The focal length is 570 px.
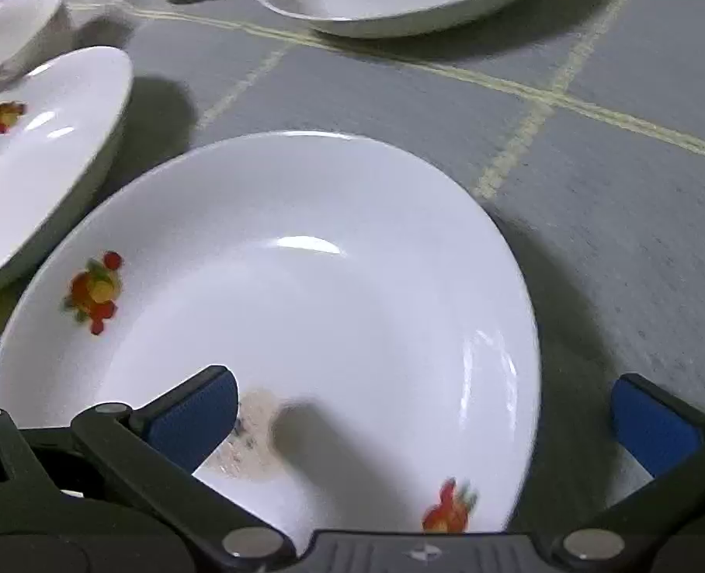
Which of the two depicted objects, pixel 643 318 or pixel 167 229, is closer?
pixel 643 318

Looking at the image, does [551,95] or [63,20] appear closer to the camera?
[551,95]

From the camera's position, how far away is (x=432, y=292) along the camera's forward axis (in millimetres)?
165

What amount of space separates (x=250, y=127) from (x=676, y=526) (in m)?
0.246

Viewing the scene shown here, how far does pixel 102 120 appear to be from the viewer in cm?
28.7

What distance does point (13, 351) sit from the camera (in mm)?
186

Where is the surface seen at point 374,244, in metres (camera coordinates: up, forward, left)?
(0.013, 0.181, -0.007)

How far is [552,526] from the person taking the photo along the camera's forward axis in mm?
136

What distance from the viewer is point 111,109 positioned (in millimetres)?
280

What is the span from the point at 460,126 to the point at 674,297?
0.110m

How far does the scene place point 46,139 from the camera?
31.2 cm

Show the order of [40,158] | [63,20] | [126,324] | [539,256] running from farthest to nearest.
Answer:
[63,20]
[40,158]
[126,324]
[539,256]

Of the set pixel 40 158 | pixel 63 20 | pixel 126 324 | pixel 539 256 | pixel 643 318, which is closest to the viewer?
pixel 643 318

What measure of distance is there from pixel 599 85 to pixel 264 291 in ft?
0.521

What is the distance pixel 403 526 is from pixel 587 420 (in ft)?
0.190

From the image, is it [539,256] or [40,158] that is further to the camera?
[40,158]

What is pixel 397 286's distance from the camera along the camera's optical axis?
174mm

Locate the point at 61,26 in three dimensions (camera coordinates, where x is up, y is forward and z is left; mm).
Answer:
(173, 337, 209)

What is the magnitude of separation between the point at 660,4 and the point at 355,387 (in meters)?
0.240

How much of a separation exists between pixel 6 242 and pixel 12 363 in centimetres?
11.5

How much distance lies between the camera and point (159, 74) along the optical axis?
1.059ft

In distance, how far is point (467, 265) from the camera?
0.155m

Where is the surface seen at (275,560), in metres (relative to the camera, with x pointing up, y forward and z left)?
(-0.030, 0.059, 0.009)
